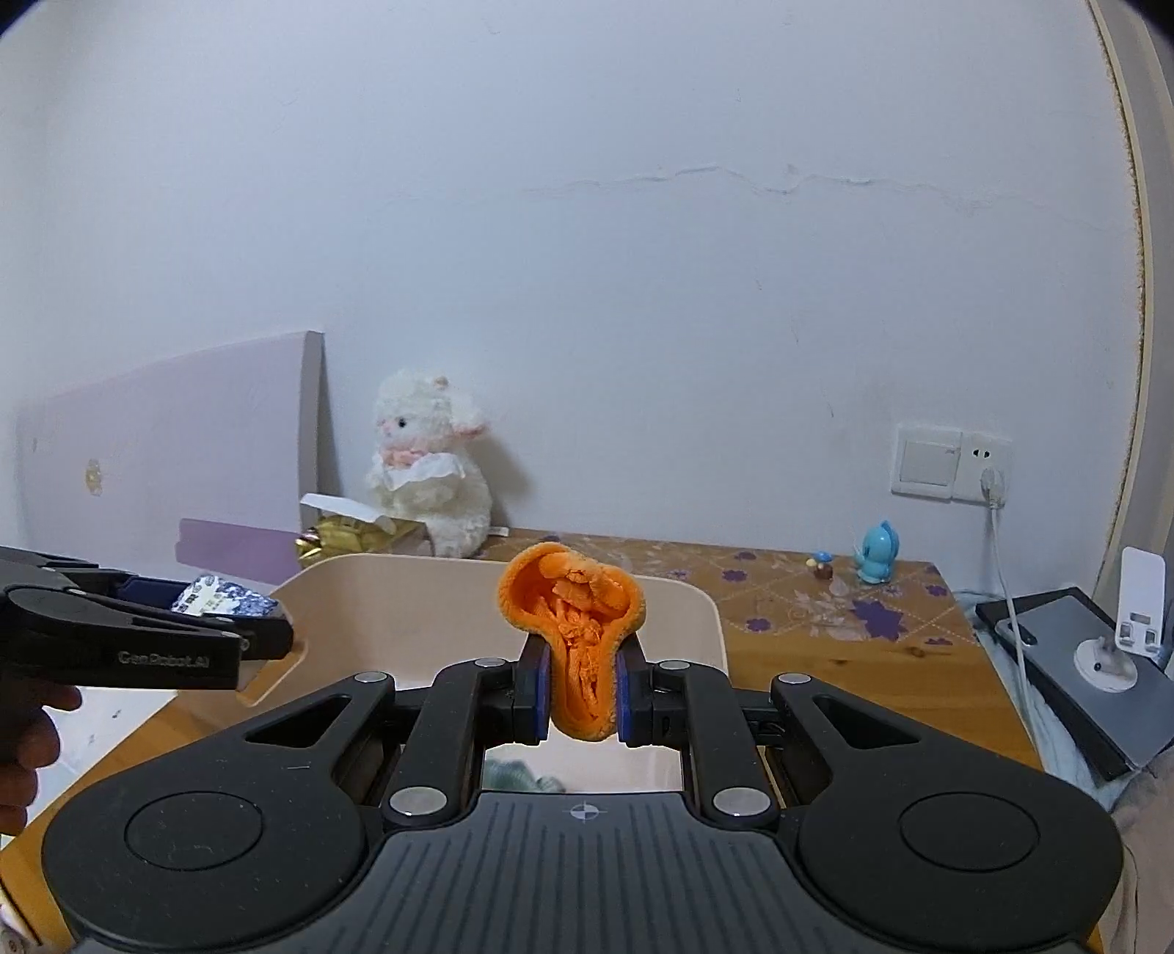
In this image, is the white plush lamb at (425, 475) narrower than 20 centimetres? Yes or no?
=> yes
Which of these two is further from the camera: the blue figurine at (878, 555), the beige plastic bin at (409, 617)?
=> the blue figurine
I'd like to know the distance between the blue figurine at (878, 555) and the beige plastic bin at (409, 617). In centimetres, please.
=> 49.2 centimetres
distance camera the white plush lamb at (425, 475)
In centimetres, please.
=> 61.1 centimetres
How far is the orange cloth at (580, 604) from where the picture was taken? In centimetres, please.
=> 12.7 centimetres
